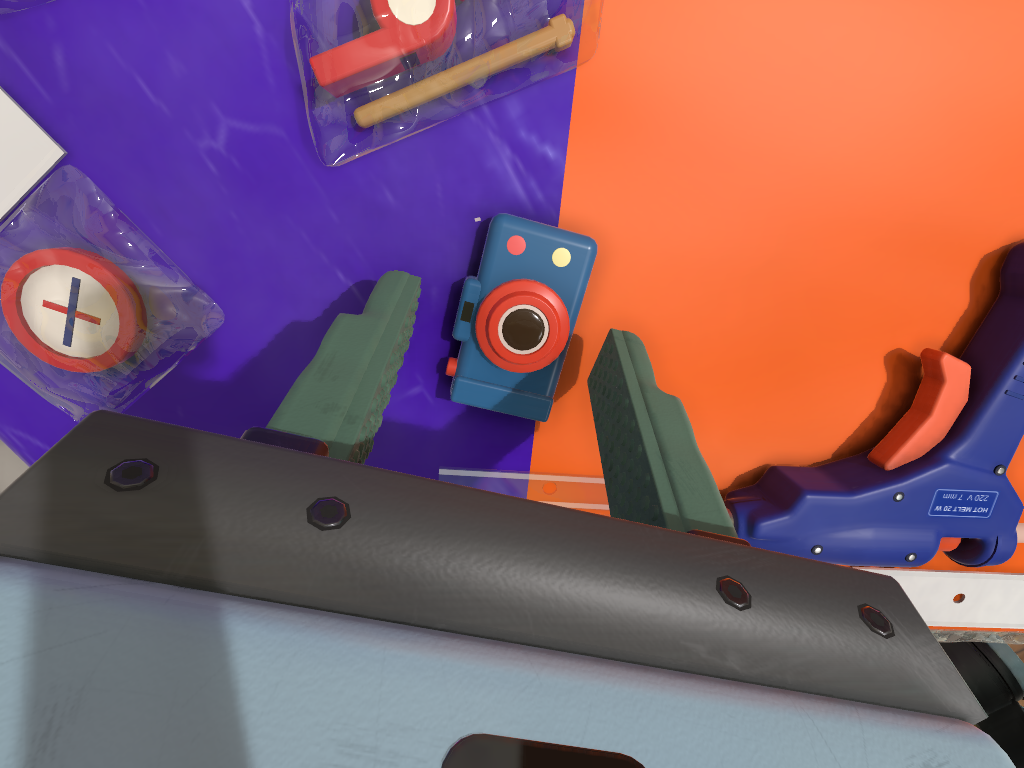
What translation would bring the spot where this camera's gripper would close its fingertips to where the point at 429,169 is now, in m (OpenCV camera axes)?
(-0.024, -0.049, 0.004)

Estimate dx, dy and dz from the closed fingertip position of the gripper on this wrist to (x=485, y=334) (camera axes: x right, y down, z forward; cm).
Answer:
(-0.7, 0.0, 0.5)

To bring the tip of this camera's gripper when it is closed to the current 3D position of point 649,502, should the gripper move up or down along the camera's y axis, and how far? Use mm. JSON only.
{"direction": "down", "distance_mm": 38}

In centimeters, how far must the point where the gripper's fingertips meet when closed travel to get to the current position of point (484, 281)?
1.8

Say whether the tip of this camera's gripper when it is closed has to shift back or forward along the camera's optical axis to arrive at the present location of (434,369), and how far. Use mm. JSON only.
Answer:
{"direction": "forward", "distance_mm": 24}

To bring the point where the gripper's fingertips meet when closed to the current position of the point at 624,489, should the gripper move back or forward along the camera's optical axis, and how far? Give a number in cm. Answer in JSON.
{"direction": "back", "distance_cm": 4.0}

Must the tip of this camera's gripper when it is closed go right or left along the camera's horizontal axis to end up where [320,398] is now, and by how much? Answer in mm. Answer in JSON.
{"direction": "left", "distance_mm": 33}

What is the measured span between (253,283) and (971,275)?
0.239 meters

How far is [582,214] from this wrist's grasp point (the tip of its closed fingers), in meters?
0.045

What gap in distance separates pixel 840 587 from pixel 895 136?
15.6 centimetres

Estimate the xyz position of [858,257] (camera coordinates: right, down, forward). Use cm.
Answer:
(11.5, -4.2, 17.2)

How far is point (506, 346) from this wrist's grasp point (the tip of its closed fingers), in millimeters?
6

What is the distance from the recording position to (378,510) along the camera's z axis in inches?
2.37

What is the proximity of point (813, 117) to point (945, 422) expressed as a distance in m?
0.110

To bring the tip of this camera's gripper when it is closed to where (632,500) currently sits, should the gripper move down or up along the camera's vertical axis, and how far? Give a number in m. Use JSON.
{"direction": "down", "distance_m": 0.040}

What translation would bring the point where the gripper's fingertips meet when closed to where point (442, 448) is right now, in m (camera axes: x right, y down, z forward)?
(-0.024, 0.039, 0.033)

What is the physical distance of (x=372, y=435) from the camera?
0.105 m

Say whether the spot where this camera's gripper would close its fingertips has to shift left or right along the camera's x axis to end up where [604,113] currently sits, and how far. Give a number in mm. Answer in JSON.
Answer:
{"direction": "right", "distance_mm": 28}

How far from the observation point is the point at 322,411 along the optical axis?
0.088 m

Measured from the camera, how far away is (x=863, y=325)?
0.180 metres
